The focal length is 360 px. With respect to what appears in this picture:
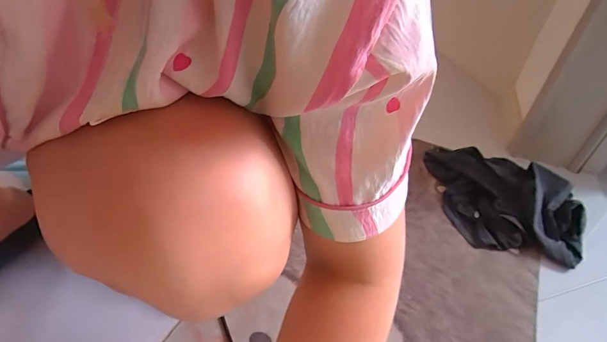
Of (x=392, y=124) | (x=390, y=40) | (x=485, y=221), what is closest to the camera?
(x=390, y=40)

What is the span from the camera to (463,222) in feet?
2.119

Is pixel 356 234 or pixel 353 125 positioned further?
pixel 356 234

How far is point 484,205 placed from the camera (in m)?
0.647

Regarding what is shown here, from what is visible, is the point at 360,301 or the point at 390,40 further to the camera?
the point at 360,301

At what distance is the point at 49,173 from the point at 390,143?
21.8cm

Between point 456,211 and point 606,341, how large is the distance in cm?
41.8

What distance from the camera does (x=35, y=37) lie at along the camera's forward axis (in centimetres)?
17.3

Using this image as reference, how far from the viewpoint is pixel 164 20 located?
0.532ft

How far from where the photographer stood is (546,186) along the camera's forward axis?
0.665m

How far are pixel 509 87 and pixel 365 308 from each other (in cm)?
85.7

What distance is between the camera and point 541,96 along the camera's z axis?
0.695 metres

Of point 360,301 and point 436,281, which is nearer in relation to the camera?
point 360,301

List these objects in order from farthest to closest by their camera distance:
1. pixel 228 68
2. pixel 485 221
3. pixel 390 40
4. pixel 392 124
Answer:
pixel 485 221 > pixel 392 124 > pixel 228 68 > pixel 390 40

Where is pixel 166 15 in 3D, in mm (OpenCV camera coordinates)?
(-62, -70, 162)

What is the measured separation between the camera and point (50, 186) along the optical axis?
23.3 centimetres

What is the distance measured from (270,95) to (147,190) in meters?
0.081

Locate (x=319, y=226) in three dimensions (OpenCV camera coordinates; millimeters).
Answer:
(11, 39, 250)

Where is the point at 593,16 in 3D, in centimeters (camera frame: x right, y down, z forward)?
(44.6, -23.8, 55.0)

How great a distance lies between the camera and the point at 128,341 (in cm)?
60.0

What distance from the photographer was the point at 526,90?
78.9cm

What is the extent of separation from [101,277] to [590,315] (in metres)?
0.919

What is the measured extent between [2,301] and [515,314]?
766 mm
